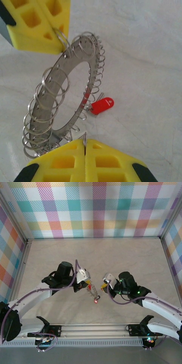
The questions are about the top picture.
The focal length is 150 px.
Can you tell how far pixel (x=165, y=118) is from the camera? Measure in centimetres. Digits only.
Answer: 26.1
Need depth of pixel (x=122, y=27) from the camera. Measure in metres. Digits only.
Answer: 0.397
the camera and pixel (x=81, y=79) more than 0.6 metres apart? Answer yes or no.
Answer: No.
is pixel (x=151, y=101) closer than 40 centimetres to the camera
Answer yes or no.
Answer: Yes.
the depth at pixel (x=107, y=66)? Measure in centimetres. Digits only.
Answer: 32.6
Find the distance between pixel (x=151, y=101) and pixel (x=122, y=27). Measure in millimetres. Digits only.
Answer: 224
